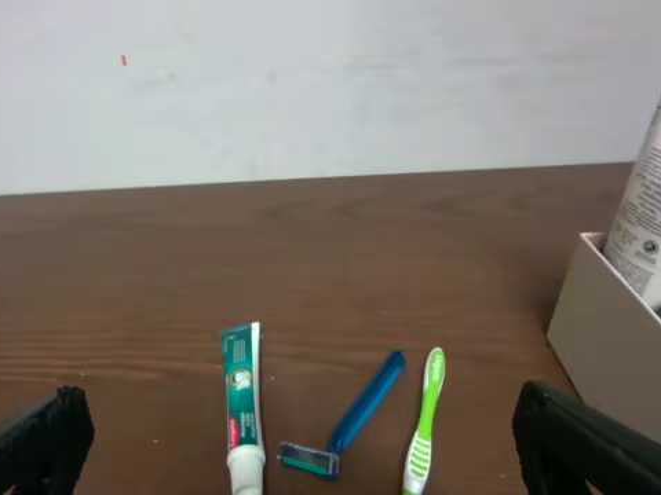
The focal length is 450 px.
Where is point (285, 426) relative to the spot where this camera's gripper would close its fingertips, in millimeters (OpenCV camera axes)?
(-19, 80, 187)

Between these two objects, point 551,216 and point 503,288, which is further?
point 551,216

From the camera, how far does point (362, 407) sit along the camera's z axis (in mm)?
289

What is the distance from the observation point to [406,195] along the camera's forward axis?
0.569m

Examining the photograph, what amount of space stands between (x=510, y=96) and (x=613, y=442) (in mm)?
580

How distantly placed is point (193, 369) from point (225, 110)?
352 mm

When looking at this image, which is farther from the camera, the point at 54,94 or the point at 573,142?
the point at 573,142

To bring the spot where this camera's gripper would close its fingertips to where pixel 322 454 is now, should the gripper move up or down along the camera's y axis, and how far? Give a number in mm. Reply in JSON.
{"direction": "down", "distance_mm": 88}

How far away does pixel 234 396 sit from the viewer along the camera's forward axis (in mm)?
279

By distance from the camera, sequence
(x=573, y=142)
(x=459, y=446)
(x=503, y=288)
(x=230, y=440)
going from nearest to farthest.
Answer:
(x=230, y=440) < (x=459, y=446) < (x=503, y=288) < (x=573, y=142)

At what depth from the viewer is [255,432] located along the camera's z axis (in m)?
0.256

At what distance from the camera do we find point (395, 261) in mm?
442

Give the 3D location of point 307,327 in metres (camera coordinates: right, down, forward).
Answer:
(-0.019, 0.065, 0.362)

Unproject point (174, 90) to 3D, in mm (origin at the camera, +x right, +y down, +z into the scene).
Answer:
(-193, -194, 535)

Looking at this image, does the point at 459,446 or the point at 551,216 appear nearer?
the point at 459,446

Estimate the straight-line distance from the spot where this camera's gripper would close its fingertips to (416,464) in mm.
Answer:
192

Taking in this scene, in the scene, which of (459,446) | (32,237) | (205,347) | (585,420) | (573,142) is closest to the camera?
(585,420)

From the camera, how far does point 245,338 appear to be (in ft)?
1.086

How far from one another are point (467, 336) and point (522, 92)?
369mm

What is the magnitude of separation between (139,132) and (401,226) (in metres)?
0.353

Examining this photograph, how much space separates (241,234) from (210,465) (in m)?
0.273

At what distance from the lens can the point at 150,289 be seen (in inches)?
15.98

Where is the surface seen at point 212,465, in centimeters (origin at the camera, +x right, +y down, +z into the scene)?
(-7.0, 13.0, 25.9)

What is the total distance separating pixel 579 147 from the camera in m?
0.627

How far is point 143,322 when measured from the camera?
1.201 feet

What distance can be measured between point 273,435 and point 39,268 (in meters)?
0.323

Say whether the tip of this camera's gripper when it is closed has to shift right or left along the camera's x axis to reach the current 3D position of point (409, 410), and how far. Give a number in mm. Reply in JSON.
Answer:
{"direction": "right", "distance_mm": 60}
